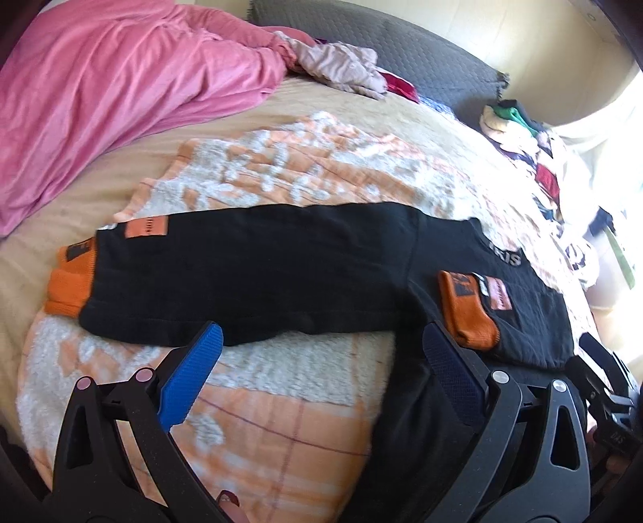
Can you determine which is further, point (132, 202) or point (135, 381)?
point (132, 202)

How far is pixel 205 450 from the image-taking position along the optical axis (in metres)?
0.102

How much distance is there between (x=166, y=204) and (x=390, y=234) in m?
0.240

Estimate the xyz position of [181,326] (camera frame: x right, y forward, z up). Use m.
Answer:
(-0.098, 0.149, -0.050)

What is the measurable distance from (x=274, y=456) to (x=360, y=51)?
126.9 centimetres

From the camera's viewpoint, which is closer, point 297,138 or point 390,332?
point 390,332

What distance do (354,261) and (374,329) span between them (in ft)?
0.205

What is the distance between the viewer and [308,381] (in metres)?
0.157

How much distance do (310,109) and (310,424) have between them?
0.640 m

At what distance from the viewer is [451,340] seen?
0.279 ft

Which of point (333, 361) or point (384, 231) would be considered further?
point (384, 231)

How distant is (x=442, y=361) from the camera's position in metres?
0.086

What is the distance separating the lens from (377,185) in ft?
1.105

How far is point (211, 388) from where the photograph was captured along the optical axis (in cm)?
12.9

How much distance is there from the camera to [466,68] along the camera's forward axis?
124.8 cm

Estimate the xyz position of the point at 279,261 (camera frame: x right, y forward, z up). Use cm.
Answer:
(-3.4, 20.3, -0.4)

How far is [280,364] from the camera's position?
16.1cm

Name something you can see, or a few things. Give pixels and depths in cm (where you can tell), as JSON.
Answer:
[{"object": "orange-and-white blanket", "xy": [281, 402], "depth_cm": 13.7}, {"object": "orange cuff", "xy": [66, 290]}, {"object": "grey headboard", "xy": [402, 48]}]
